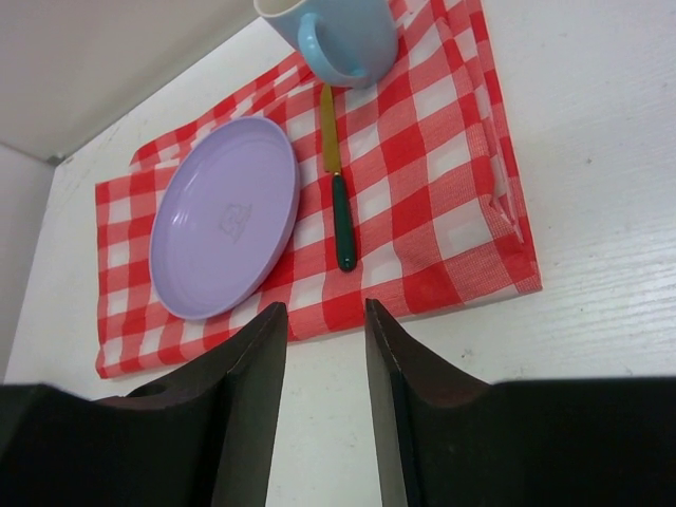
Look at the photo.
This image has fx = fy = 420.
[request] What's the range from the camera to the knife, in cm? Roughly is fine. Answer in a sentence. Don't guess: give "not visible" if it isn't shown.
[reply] From where the picture was taken, the knife is about 32 cm away.
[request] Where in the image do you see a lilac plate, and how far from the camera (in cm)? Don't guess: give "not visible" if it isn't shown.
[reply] x=222, y=216, 41 cm
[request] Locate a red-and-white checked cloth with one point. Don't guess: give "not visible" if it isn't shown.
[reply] x=444, y=181
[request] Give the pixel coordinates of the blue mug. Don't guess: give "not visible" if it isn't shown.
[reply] x=353, y=37
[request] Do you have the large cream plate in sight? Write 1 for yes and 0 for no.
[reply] 0
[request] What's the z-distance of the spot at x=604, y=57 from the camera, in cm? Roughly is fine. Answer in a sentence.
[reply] The distance between the lens and the spot at x=604, y=57 is 25 cm.
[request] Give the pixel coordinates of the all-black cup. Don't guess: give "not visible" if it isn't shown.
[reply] not visible
